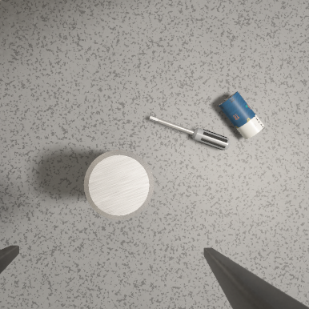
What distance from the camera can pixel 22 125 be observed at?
1.160ft

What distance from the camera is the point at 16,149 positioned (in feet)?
1.157

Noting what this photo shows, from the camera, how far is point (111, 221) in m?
0.363

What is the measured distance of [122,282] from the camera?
1.193 feet

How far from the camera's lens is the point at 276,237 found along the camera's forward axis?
1.254 ft

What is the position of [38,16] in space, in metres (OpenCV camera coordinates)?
(-0.135, -0.160, 0.356)

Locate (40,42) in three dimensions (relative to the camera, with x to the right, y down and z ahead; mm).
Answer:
(-133, -130, 356)

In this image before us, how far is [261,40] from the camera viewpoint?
38.2 cm

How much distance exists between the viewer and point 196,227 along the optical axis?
0.373 m

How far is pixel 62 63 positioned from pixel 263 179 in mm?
275

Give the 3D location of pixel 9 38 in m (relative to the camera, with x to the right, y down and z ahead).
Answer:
(-0.167, -0.135, 0.353)

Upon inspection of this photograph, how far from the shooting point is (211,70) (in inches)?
14.79

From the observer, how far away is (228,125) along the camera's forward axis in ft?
1.238
